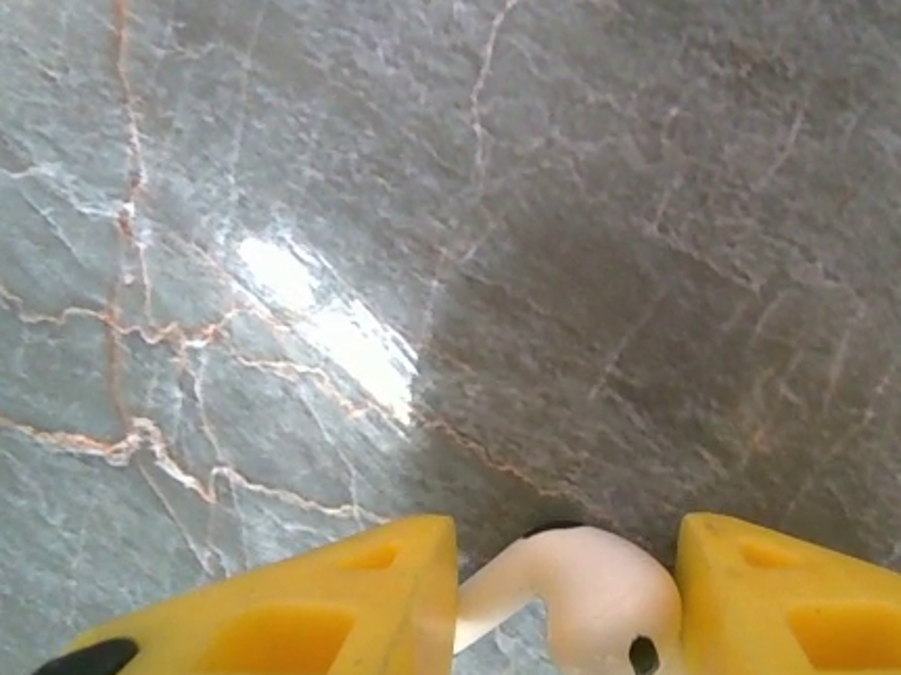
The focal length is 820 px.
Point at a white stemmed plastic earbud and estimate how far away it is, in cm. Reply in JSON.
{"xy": [607, 594], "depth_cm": 8.6}
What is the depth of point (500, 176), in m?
0.086
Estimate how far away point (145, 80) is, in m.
0.091
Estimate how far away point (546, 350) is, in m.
0.090
